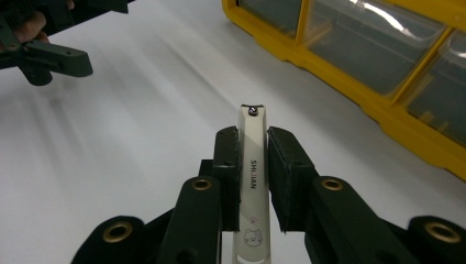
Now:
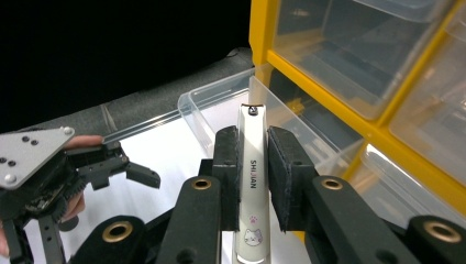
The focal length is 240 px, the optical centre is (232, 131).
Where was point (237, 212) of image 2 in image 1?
moved
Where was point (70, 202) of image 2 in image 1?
[25, 22]
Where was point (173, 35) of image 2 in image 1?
out of view
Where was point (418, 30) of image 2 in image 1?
out of view
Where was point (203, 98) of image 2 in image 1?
out of view
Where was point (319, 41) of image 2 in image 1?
out of view
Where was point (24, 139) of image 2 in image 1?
out of view
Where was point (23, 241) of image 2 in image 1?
out of view
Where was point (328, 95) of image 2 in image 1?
out of view
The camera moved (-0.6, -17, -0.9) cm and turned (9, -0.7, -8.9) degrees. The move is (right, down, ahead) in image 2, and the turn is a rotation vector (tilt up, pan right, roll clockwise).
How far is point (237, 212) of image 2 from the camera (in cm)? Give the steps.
Same point in image 1: it moved, so can't triangulate
Depth by eye ~ 7.8 cm
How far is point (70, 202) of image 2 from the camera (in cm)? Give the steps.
Same point in image 1: (25, 22)
Lens distortion: small
Without the rotation = (25, 22) rotated by (-9, 0.7, 8.9) degrees = (58, 38)
Shift in y = 38 - 202 = -164 px
Pixels from centre = 38 - 131 = -93 px
Depth = (focal length * move down - pixels from centre * move ahead) / shift = (240 * (-17) - (-93) * (-0.9)) / (-164) = (-4080 - 83.7) / (-164) = -4163.7 / (-164) = 25.4 cm
